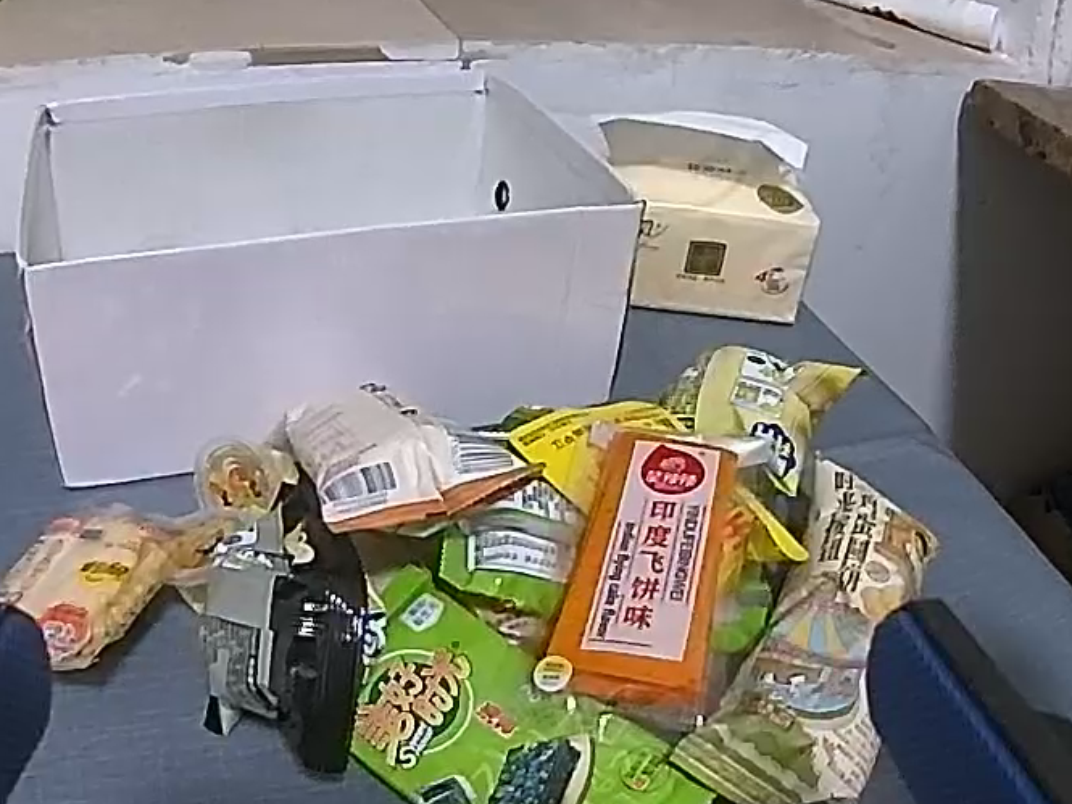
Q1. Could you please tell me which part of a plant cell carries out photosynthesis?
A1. The chloroplast

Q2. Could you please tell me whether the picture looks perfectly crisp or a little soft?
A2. It looks a little soft, with fine details and small print smudged.

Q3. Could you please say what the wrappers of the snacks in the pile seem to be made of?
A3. Most of them seem to be made of thin, shiny plastic film.

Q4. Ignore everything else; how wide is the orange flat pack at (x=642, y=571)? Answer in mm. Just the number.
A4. 55

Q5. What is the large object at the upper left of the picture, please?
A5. It is an open, empty white box.

